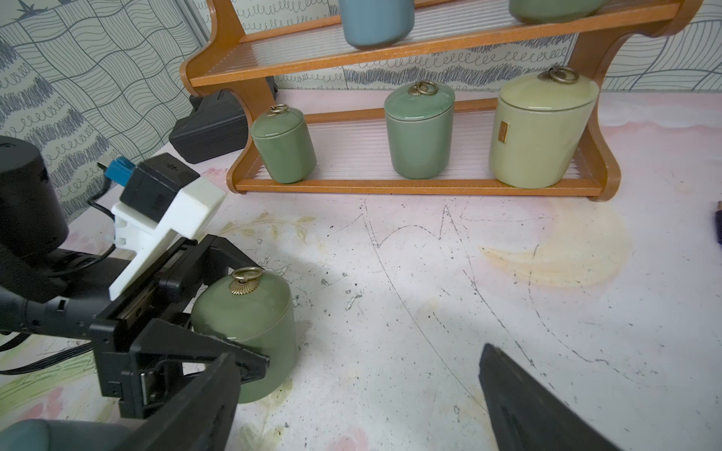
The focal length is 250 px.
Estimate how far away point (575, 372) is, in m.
0.197
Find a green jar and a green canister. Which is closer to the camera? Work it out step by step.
Green jar: pixel (419, 105), depth ≈ 27.2 cm
Green canister: pixel (241, 311), depth ≈ 18.8 cm
Depths: 18.8 < 27.2
Closer: green canister
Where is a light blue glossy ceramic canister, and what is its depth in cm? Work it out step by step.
Location: (377, 22)
Endpoints: (342, 24), (413, 24)
Apparent size = 413 - 342 = 71 px
Physical size ≈ 7.0 cm
Depth = focal length × physical size / apparent size = 250 × 7.0 / 71 = 24.6 cm
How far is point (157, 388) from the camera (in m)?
0.161
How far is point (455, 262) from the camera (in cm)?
27.3
